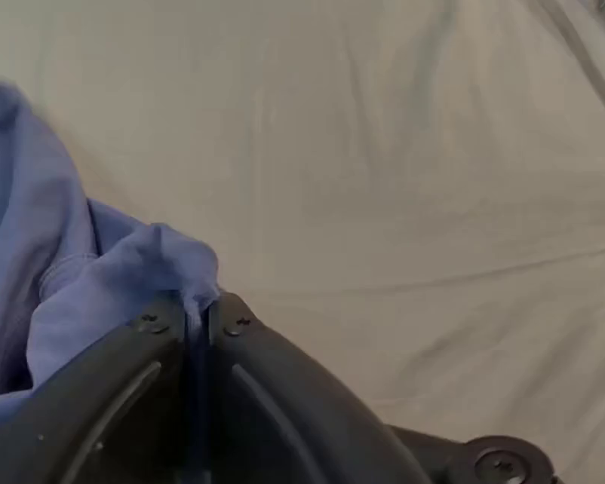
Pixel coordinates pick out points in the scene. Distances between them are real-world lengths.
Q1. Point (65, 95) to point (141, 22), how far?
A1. 7.8 cm

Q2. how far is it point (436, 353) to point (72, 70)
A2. 26.8 cm

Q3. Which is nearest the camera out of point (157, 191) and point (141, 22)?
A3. Point (157, 191)

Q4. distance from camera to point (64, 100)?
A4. 22.0 cm

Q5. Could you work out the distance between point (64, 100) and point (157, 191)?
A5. 8.8 cm

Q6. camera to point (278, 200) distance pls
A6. 22.4 cm

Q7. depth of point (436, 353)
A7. 21.0 cm

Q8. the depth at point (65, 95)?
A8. 22.1 cm

